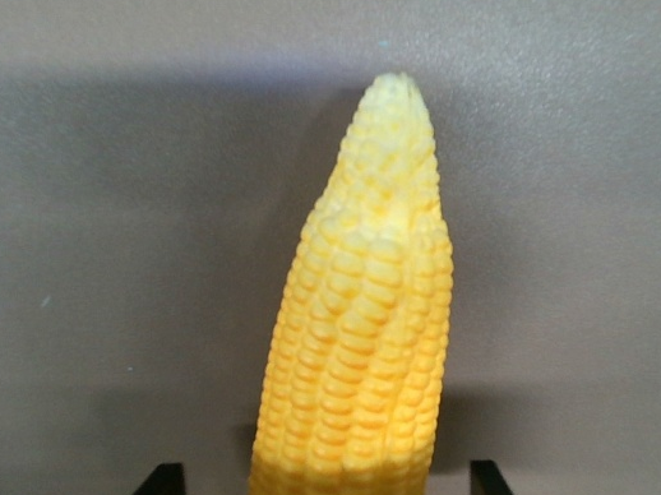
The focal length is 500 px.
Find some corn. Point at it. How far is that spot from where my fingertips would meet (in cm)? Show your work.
Where the fingertips would meet: pixel (329, 468), depth: about 16.4 cm
Corn: pixel (359, 338), depth: about 10.2 cm
Ahead = object depth - fingertip depth = 10.2 - 16.4 = -6.2 cm
Right of the fingertips: about 1.0 cm
Down from the fingertips: about -5.0 cm
Distance = sqrt(ahead^2 + right^2 + down^2) = sqrt((-6.2)^2 + 1.0^2 + (-5.0)^2) = 8.0 cm
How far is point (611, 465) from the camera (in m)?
0.162
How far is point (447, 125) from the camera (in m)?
0.128
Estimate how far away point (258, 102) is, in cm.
12.6
